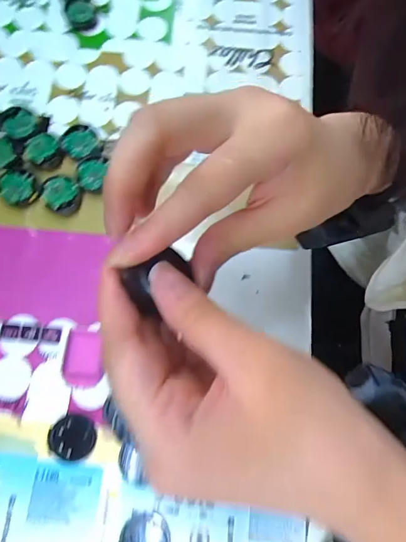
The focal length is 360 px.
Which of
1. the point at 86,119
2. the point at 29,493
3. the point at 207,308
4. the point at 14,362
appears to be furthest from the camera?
the point at 86,119

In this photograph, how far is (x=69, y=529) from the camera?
22.0 centimetres

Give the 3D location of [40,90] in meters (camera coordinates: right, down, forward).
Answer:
(-0.140, -0.156, 0.312)

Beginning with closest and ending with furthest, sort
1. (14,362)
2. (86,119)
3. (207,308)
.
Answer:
(207,308) < (14,362) < (86,119)

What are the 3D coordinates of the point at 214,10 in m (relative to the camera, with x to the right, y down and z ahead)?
(0.011, -0.244, 0.339)

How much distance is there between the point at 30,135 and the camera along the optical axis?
288 mm

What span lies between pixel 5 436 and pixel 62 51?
0.315 meters

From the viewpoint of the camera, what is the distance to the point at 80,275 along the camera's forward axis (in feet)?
0.866

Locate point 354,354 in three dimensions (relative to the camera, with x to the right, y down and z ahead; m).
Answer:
(0.122, 0.067, 0.289)

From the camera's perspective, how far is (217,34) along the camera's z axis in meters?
0.330

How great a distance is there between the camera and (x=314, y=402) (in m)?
0.112

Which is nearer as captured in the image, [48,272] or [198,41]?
[48,272]

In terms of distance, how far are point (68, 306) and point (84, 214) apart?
0.231ft

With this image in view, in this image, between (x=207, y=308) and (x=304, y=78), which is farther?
(x=304, y=78)

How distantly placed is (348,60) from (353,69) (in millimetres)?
14

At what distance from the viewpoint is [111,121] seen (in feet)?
0.997

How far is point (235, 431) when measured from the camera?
0.343 ft

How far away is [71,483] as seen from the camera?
0.741 feet

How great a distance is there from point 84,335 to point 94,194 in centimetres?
10.7

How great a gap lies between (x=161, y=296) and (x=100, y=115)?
0.239m

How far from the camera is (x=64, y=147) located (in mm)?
285

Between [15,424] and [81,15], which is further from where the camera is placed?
[81,15]

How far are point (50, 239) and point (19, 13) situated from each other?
23.1 cm
